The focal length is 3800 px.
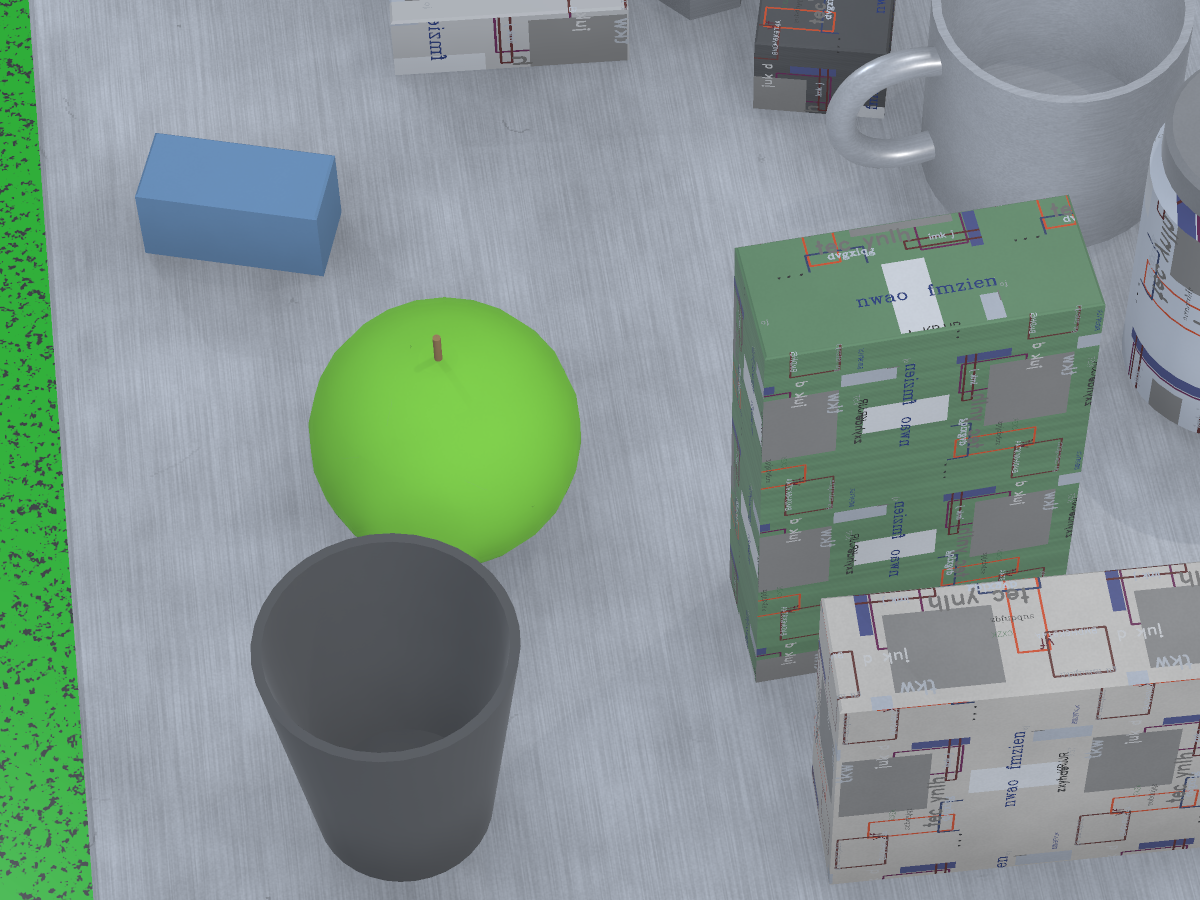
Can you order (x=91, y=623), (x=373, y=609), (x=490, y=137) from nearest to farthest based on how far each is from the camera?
(x=373, y=609), (x=91, y=623), (x=490, y=137)

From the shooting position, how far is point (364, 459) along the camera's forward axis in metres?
1.140

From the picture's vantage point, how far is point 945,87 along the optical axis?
1.228 meters

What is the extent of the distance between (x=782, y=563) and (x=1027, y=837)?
0.353ft

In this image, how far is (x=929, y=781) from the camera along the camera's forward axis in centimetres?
107.9

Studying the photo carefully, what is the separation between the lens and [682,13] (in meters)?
1.322

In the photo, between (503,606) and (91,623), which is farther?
(91,623)

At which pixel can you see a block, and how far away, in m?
(239, 204), 1.237 m

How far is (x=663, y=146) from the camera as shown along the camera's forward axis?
128.9cm

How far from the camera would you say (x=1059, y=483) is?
1105 mm

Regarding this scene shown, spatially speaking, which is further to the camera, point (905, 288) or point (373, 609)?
point (373, 609)

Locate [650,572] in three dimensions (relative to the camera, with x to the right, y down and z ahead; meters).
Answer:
(0.016, 0.038, 1.189)

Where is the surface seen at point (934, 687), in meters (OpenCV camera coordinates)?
(0.092, 0.066, 1.047)

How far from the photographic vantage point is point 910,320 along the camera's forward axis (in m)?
1.035

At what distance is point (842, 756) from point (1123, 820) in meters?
0.100

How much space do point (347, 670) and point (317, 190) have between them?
0.190 meters

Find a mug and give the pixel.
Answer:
[1026, 130]

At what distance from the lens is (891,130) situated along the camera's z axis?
4.236 feet

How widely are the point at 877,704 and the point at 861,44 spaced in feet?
0.997
